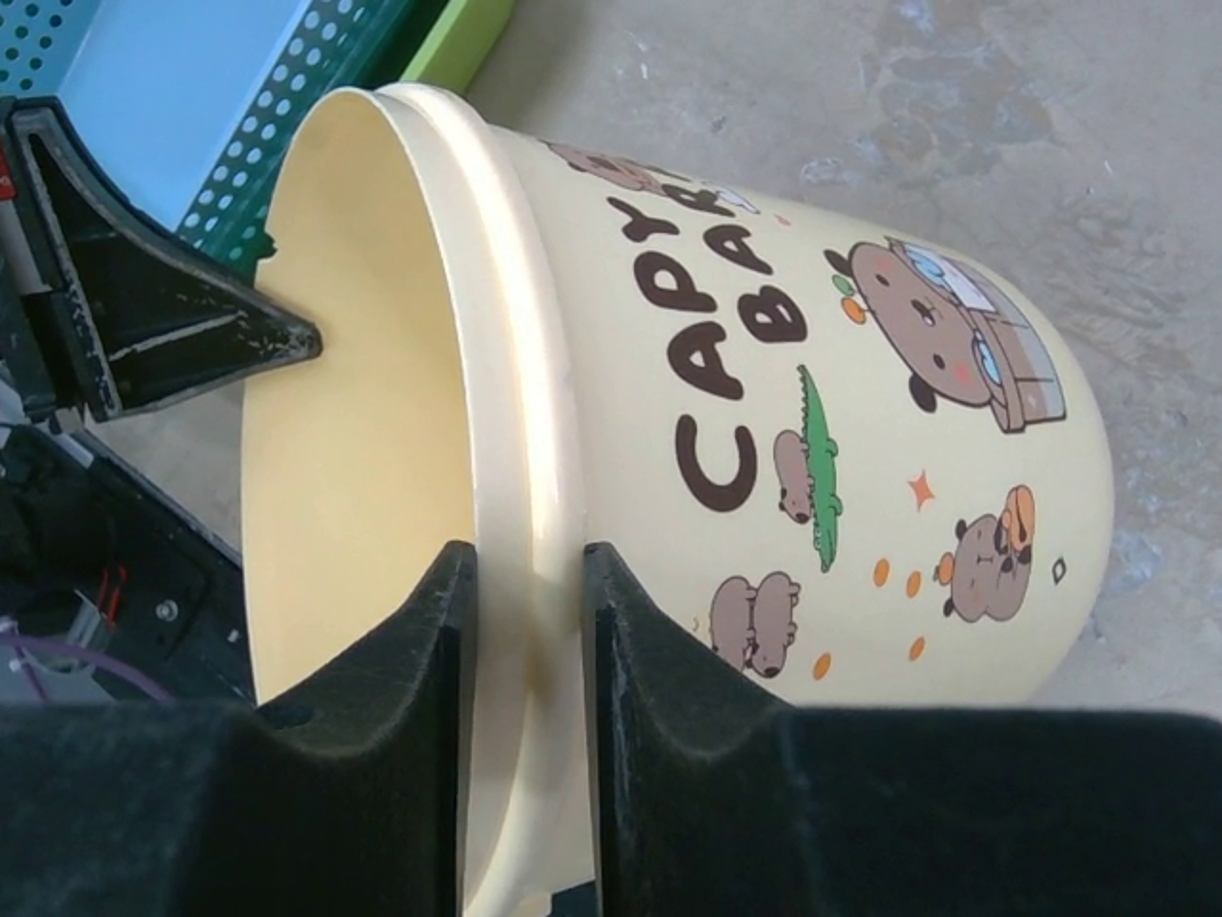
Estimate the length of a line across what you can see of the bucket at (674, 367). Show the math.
Physical span ≈ 26.9 cm
Edge pixels: (245, 437), (1039, 682)
Apparent span = sqrt((1039 - 245)^2 + (682 - 437)^2) = 831 px
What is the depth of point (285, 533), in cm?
28.4
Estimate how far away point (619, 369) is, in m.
0.15
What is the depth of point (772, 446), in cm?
17.3
